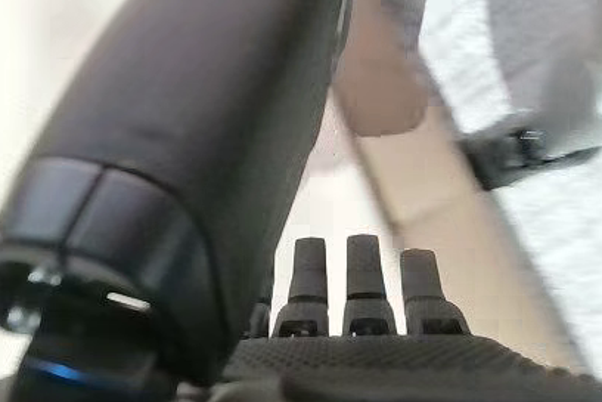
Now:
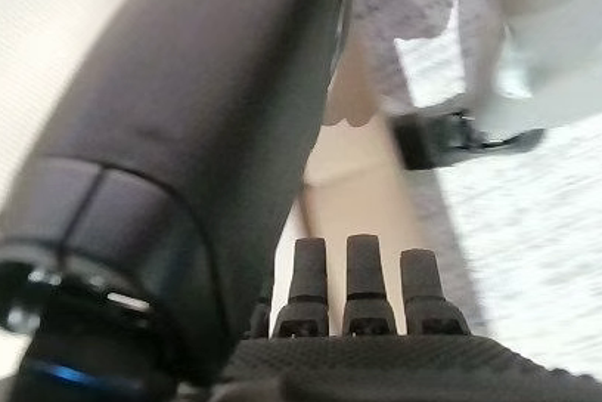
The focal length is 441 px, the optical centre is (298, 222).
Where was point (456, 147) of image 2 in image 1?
[515, 166]
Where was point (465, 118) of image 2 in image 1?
[524, 139]
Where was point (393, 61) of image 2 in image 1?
[435, 92]
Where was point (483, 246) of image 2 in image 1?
[558, 261]
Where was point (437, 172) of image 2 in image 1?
[497, 192]
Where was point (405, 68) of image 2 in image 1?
[447, 98]
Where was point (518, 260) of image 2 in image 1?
[598, 272]
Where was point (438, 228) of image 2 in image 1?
[511, 248]
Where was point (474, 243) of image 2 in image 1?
[548, 259]
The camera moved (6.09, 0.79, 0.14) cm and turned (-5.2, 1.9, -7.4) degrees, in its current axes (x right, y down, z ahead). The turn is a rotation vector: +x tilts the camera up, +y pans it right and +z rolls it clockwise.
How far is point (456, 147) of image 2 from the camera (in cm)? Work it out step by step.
Same point in image 1: (515, 166)
Lens distortion: small
With the camera's turn undone = (515, 166) rotated by (5.2, -1.9, 7.4) degrees = (508, 154)
Parallax in x = 508 − 456 = 52 px
Pixels from centre = 508 − 298 = 210 px
Depth = (focal length × move right − pixels from centre × move ahead) / parallax = (441 × 6.09 − 210 × 0.14) / 52 = (2685.69 − 29.4) / 52 = 2656.29 / 52 = 51.1 cm
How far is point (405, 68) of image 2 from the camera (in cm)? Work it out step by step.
Same point in image 1: (447, 98)
Lens distortion: small
With the camera's turn undone = (447, 98) rotated by (5.2, -1.9, 7.4) degrees = (452, 75)
Parallax in x = 452 − 405 = 47 px
Pixels from centre = 452 − 298 = 154 px
Depth = (focal length × move right − pixels from centre × move ahead) / parallax = (441 × 6.09 − 154 × 0.14) / 47 = (2685.69 − 21.56) / 47 = 2664.13 / 47 = 56.7 cm
